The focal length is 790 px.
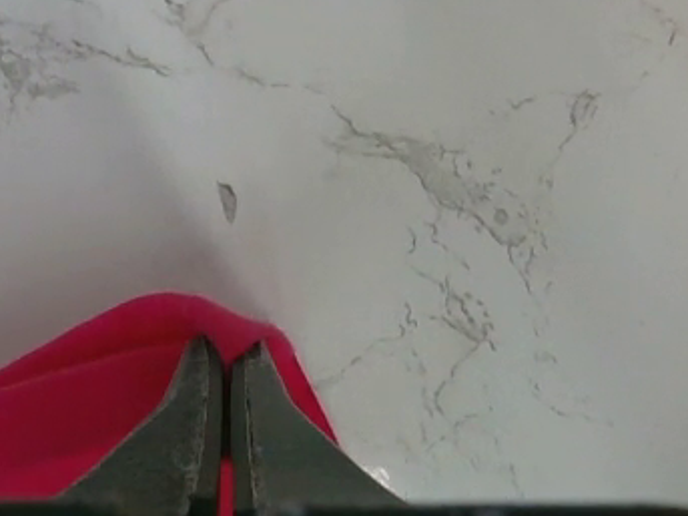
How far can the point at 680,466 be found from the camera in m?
0.24

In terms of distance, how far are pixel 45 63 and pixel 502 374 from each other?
0.544 ft

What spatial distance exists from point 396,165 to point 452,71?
0.114 feet

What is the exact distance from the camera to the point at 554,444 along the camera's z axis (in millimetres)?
236

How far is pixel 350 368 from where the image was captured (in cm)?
23.1

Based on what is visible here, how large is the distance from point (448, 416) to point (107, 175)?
0.12 m

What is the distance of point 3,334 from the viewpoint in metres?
0.22

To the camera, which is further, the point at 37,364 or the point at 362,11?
the point at 362,11

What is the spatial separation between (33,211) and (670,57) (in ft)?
0.66

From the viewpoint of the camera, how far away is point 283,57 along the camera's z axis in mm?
240

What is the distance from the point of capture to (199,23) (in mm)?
238

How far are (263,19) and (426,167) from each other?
68 millimetres

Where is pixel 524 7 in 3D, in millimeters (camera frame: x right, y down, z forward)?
(55, -78, 251)

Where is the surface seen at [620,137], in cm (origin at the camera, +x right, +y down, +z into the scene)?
(8.3, -3.7, 25.0)

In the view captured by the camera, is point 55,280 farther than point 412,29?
No

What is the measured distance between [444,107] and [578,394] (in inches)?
3.68

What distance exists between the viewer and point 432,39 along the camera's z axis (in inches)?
9.70

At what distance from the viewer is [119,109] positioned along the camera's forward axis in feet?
0.76

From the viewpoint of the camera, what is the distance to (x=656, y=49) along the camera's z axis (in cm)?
25.5

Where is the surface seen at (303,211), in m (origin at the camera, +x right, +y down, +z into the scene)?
(-0.012, -0.014, 0.235)
